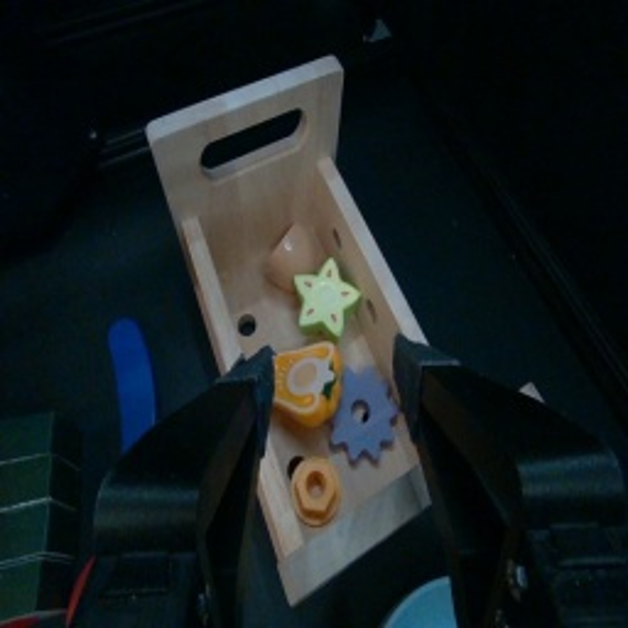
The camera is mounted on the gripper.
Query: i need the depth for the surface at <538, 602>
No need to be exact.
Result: 3 in.
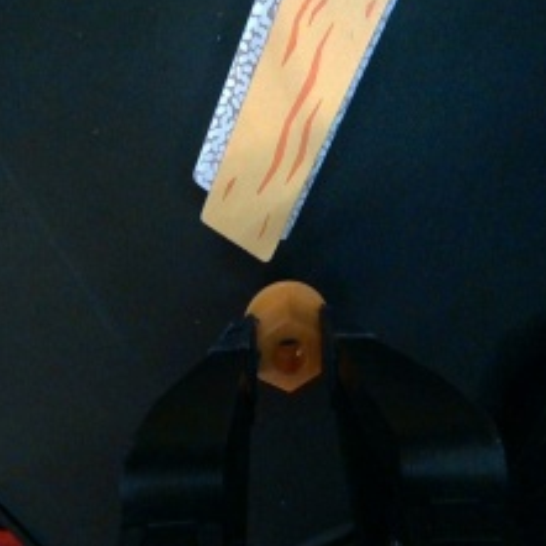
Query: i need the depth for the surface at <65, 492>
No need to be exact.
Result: 8 in.
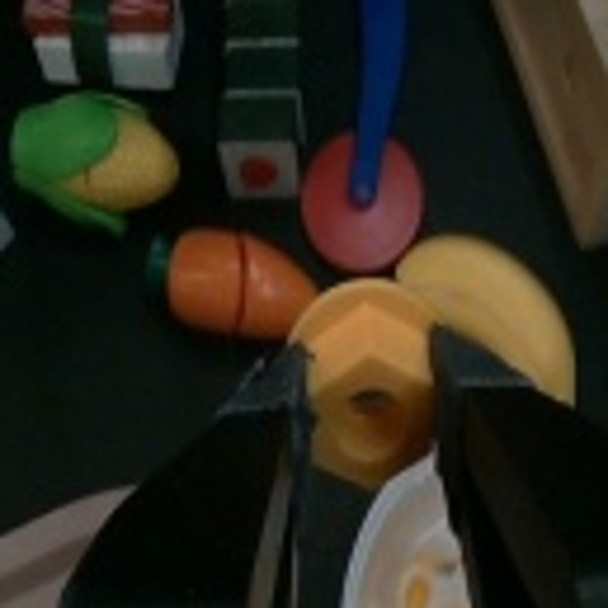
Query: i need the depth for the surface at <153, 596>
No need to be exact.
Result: 3 in.
